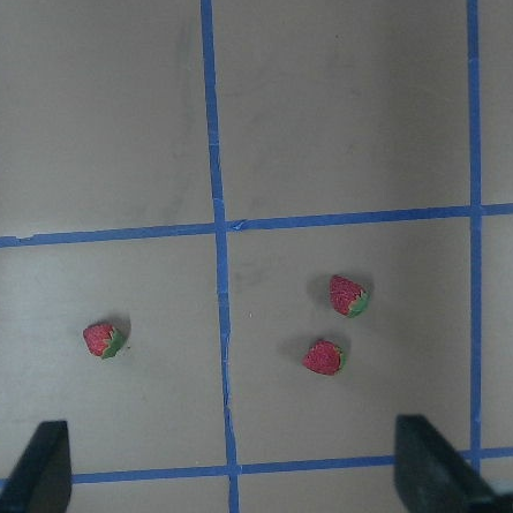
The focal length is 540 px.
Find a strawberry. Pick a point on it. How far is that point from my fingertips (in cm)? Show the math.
Where the fingertips would meet: at (229, 430), depth ≈ 16.0 cm
Strawberry: at (349, 299), depth ≈ 47.3 cm
Ahead = object depth − fingertip depth = 47.3 − 16.0 = 31.3 cm
Right of the fingertips ≈ 13.0 cm
Down from the fingertips ≈ -0.4 cm
Distance = √(ahead² + right² + down²) = √(31.3² + 13.0² + (-0.4)²) = 33.9 cm
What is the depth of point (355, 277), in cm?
50.2
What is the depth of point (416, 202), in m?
0.494
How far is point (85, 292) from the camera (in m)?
0.503
